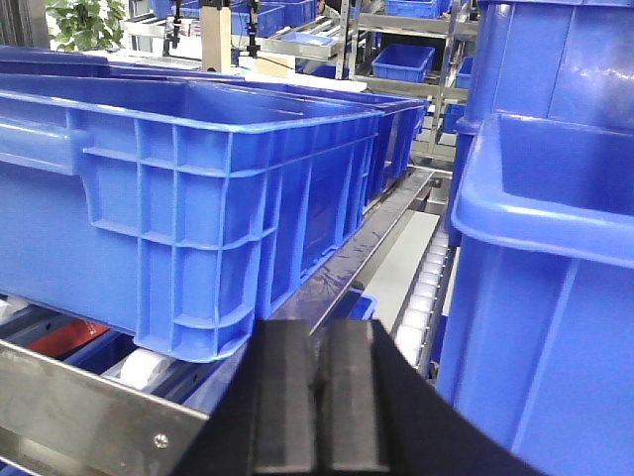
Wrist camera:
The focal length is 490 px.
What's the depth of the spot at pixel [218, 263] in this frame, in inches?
roughly 13 inches

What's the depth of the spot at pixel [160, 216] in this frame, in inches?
roughly 13 inches

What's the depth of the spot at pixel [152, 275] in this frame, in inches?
roughly 13 inches

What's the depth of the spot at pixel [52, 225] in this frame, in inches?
roughly 14 inches

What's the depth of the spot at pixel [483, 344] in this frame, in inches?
roughly 9 inches

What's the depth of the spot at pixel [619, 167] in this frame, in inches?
roughly 22 inches

